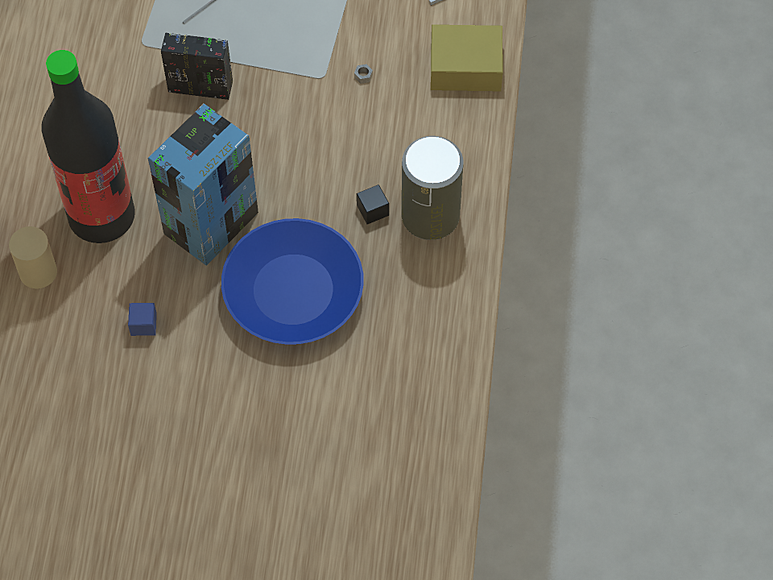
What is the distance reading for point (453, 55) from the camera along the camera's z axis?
2.220 meters

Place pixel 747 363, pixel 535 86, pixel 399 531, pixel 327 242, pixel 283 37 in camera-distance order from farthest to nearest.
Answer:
pixel 535 86
pixel 747 363
pixel 283 37
pixel 327 242
pixel 399 531

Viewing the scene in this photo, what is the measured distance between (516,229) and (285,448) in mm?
1133

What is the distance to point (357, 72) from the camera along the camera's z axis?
7.367ft

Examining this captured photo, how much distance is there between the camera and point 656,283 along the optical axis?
3.047 metres

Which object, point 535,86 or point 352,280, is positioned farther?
point 535,86

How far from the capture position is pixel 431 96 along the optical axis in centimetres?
224.2

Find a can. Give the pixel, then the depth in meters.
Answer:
(431, 187), 2.047 meters

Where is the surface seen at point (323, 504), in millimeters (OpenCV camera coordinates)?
(-66, 224, 2006)

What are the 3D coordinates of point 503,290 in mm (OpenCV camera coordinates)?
(186, 1, 3041)

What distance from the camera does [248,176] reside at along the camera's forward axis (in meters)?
2.085

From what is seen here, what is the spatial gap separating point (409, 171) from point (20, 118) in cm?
48.8

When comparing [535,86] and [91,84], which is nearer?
[91,84]

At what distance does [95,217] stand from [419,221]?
1.165 feet

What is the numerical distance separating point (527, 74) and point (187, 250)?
1.222 meters

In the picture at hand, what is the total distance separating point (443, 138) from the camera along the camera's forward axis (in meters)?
2.071

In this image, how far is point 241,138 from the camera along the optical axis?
2.022m

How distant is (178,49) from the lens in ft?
7.120

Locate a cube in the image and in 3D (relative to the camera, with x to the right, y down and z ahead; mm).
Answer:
[142,319], at (-264, 32, 2077)
